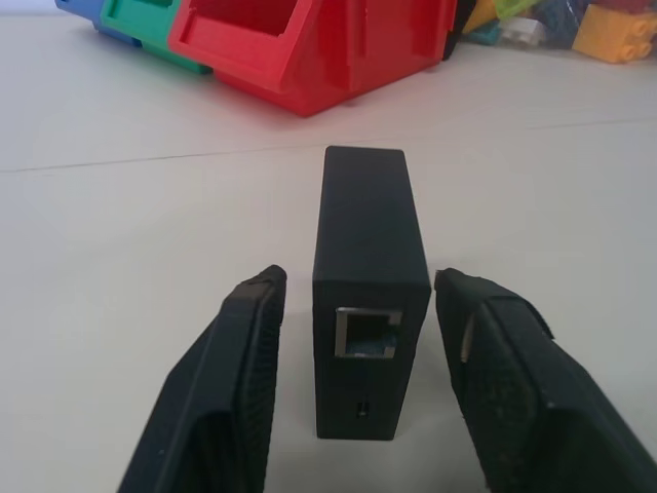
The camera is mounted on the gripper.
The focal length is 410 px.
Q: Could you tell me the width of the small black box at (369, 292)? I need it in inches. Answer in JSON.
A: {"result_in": 0.9}
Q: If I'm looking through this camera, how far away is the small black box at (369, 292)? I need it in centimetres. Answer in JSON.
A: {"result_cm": 7.9}
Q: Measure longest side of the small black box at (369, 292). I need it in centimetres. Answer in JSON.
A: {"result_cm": 8.0}
